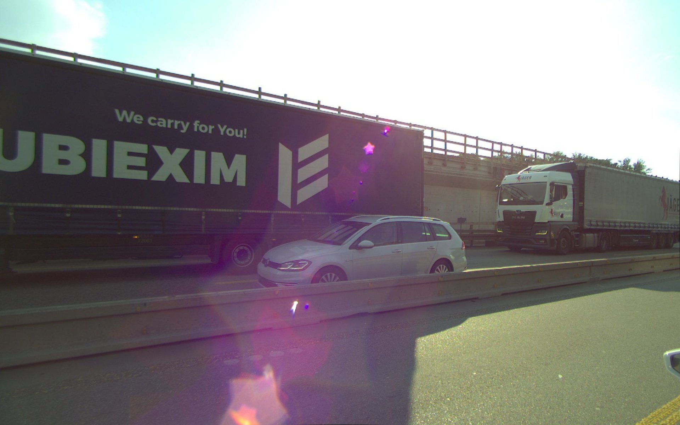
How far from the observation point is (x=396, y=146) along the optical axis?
10.4 m

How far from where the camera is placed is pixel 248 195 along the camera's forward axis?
8130 millimetres

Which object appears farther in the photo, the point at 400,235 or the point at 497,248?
the point at 497,248

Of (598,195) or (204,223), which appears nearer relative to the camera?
(204,223)

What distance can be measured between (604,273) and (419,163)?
568 cm

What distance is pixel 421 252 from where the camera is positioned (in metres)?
6.88

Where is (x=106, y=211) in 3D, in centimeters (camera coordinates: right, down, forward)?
(-458, -6, 675)

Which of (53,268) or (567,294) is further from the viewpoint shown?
(53,268)

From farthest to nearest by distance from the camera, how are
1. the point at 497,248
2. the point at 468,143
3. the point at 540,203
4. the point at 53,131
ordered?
1. the point at 468,143
2. the point at 497,248
3. the point at 540,203
4. the point at 53,131

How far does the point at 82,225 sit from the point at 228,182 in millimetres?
2821

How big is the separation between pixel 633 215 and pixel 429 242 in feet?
60.4

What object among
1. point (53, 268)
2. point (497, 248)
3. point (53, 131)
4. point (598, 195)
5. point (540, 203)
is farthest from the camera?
point (598, 195)

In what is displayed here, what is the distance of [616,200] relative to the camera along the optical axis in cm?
1780

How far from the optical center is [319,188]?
9.09 meters

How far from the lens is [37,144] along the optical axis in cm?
619

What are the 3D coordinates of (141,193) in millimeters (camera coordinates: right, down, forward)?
(-4082, -418, 7066)

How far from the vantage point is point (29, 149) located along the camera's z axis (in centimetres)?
619

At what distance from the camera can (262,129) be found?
27.1 ft

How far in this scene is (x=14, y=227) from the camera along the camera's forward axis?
19.9 feet

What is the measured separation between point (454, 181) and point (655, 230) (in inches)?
471

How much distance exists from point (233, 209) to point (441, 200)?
53.7ft

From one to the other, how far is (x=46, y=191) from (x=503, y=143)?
23.8 m

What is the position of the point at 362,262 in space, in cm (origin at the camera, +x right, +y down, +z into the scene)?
(35, 80, 608)
